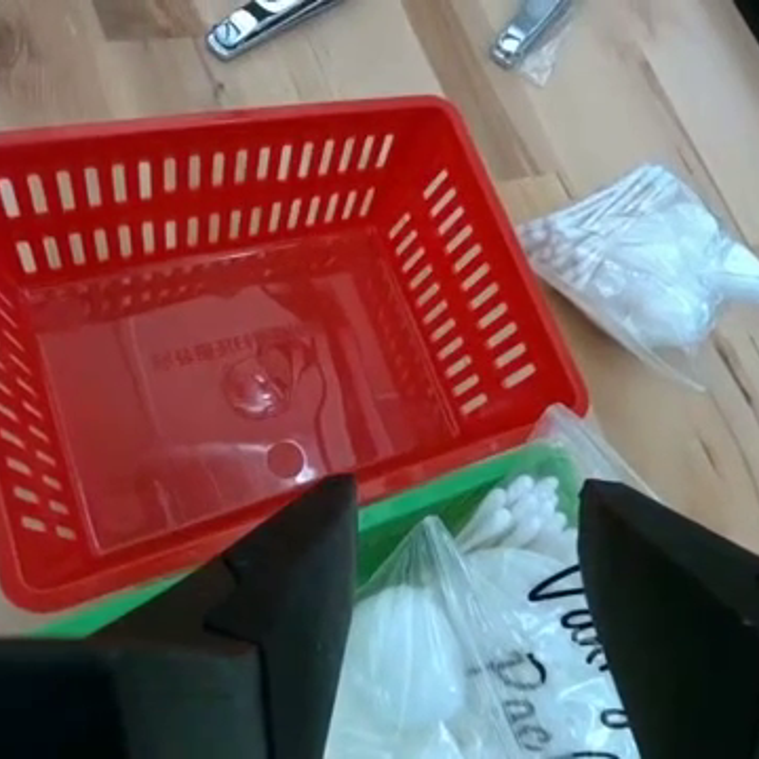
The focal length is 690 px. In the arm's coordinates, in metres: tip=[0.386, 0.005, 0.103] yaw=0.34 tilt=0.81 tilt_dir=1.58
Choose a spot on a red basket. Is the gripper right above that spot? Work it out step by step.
Red basket: pixel (241, 315)
Where the gripper would land: (316, 581)
Error right in the picture ~ -0.031 m
Error up in the picture ~ 0.085 m
Picture right, in the arm's axes = (cos(yaw), sin(yaw)) = (cos(0.34), sin(0.34)) = (0.943, 0.333)
Picture up, in the arm's axes = (-sin(yaw), cos(yaw)) = (-0.333, 0.943)
Move = error right * picture right + error up * picture up = -0.031 * (0.943, 0.333) + 0.085 * (-0.333, 0.943) = (-0.058, 0.070) m
New position = tip + move = (0.386, 0.005) + (-0.058, 0.070) = (0.328, 0.075) m
Length of the move = sqrt((-0.058)**2 + 0.070**2) = 0.091 m
Lined up (within 0.02 m)? 0.091 >= 0.02, so no
